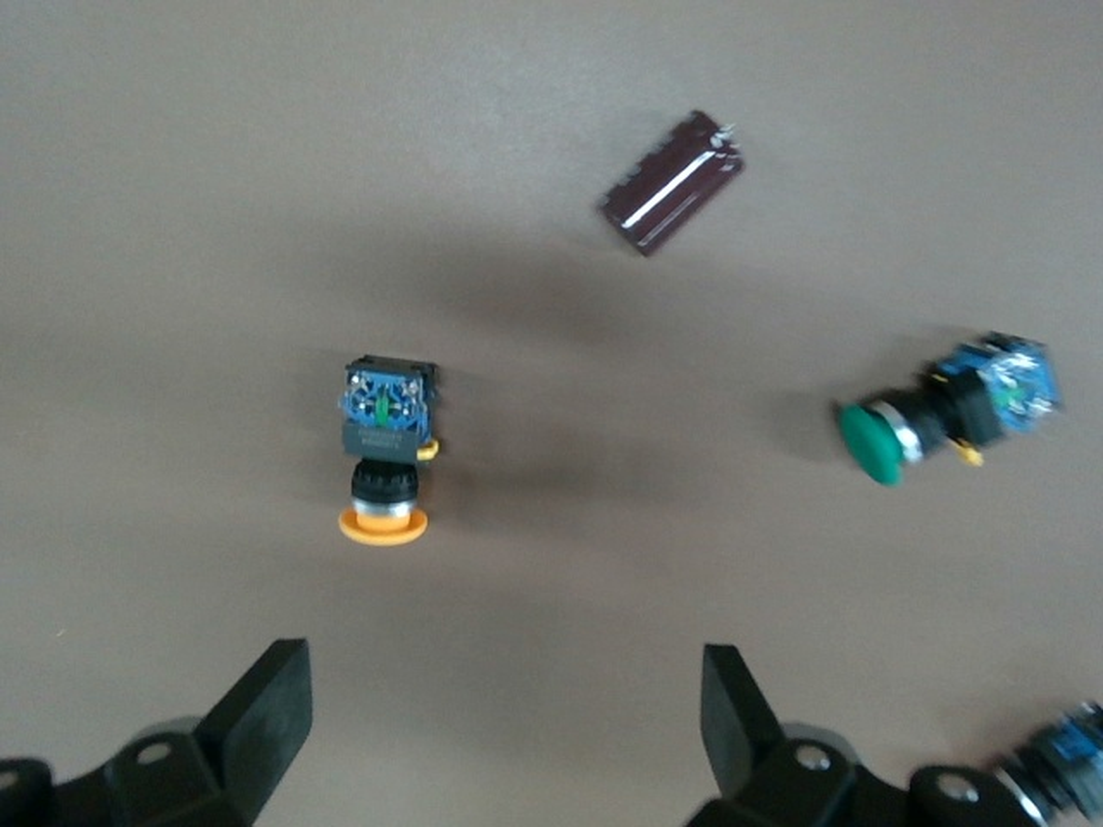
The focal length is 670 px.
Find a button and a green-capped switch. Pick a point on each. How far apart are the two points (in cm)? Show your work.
Button: pixel (385, 460), depth ≈ 29.1 cm
Green-capped switch: pixel (941, 414), depth ≈ 27.7 cm
Offset across the image ≈ 23.6 cm
Depth offset = 29.1 - 27.7 = 1.4 cm
Total distance = √(offset across the image² + depth offset²) = √(23.6² + 1.4²) = 23.6 cm
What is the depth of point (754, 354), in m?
0.292
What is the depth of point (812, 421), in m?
0.301
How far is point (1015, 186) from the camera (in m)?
0.268
